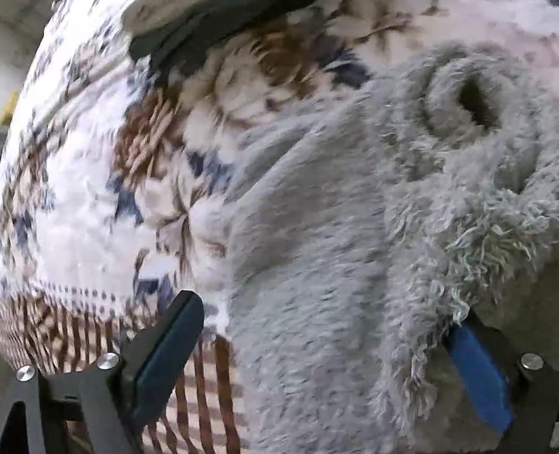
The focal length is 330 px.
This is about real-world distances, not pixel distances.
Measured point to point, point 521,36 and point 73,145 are 705 millimetres apart.
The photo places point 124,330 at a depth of 375 millimetres.
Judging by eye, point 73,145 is 505 millimetres from the camera.
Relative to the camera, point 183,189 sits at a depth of 371 millimetres.
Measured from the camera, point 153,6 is 310 millimetres away.
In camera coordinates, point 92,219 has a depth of 442 millimetres.
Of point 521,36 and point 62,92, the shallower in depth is point 521,36.
